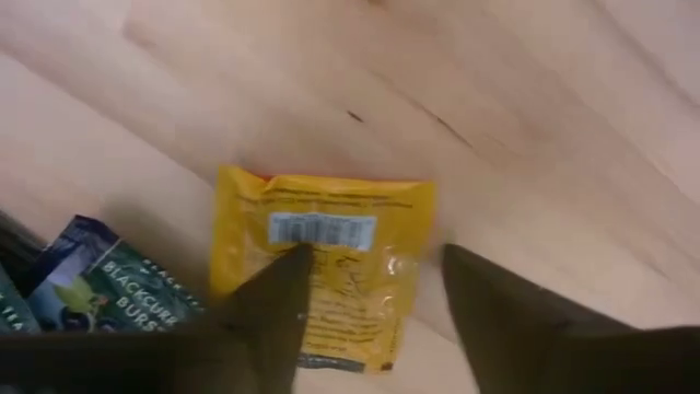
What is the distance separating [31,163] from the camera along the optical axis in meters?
0.09

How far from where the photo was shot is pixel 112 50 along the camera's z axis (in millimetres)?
79

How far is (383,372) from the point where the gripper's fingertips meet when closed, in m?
0.04

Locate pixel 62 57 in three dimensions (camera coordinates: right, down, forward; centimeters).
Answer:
(-6.4, -3.2, 7.9)

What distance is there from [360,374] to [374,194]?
0.07 meters

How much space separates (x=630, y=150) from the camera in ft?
0.29

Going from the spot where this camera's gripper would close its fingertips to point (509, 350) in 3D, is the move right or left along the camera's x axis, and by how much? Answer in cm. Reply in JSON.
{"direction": "right", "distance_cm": 2.3}

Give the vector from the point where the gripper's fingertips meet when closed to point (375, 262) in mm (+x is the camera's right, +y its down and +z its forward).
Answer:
(-3, -1, -12)

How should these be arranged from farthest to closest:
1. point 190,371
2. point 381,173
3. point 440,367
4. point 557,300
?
1. point 440,367
2. point 381,173
3. point 557,300
4. point 190,371

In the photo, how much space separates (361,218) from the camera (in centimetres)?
9.2

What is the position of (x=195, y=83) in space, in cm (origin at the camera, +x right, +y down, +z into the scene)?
(-3.5, -2.7, 8.2)

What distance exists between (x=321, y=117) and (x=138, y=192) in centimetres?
5.2

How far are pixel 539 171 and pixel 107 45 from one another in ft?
0.35

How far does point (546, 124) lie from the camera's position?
86mm

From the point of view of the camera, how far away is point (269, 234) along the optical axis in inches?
3.67

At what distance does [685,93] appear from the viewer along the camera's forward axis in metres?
0.08

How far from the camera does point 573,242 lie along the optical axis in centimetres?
9.9

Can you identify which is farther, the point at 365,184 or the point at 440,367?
the point at 440,367

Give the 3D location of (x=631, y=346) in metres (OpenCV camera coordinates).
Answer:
(0.037, 0.019, 0.046)

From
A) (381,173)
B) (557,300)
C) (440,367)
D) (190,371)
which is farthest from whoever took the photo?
(440,367)

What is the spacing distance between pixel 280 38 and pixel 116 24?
0.04 m

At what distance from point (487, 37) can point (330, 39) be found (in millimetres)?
35

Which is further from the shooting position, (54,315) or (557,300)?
(54,315)

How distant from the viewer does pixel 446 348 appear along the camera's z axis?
0.11 m

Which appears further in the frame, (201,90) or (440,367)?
(440,367)

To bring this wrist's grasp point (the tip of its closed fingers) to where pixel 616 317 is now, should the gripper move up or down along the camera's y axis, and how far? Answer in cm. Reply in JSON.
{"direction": "down", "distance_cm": 1.9}

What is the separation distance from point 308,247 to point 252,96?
1.65 inches
